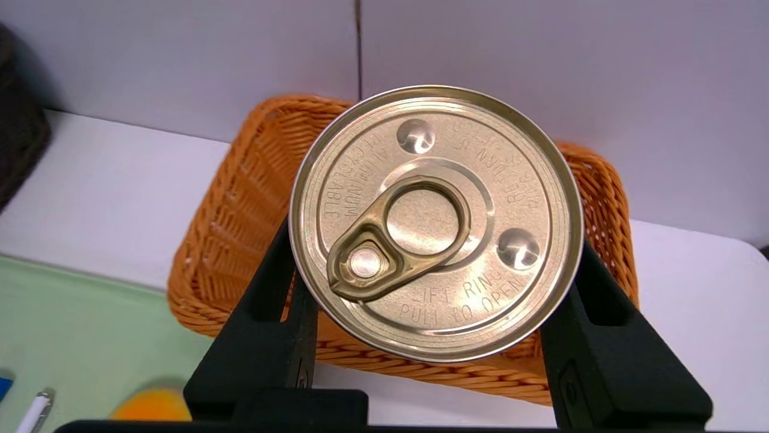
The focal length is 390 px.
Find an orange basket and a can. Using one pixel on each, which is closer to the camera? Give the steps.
Orange basket: at (244, 206), depth ≈ 29.5 cm
Can: at (436, 214), depth ≈ 9.5 cm
Compare the depths: 9.5 < 29.5
Answer: can
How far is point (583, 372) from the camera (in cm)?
8.5
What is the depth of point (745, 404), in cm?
30.7
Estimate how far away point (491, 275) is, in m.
0.091
